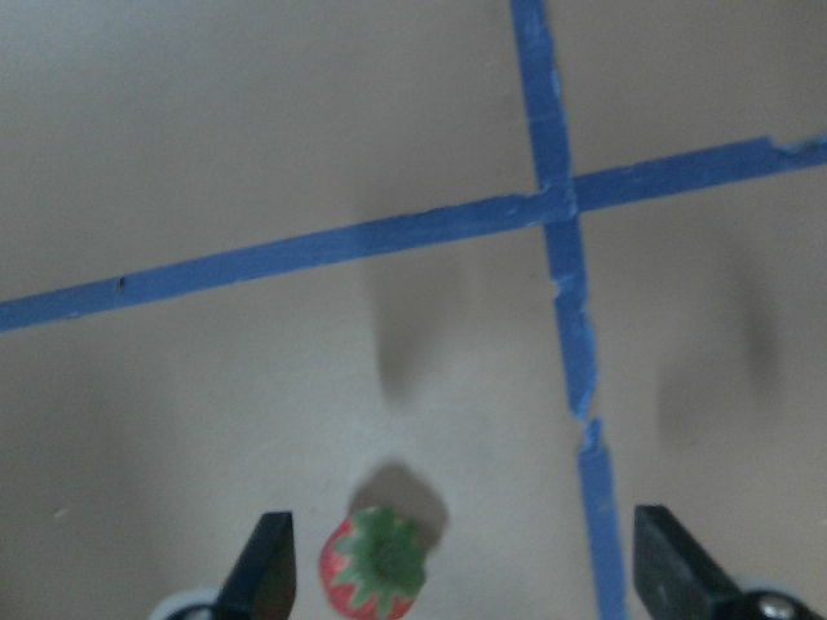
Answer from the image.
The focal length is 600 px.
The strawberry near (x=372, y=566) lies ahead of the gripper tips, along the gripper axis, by 13 mm.
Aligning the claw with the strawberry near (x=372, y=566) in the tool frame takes 25 mm to the left and 18 mm down.
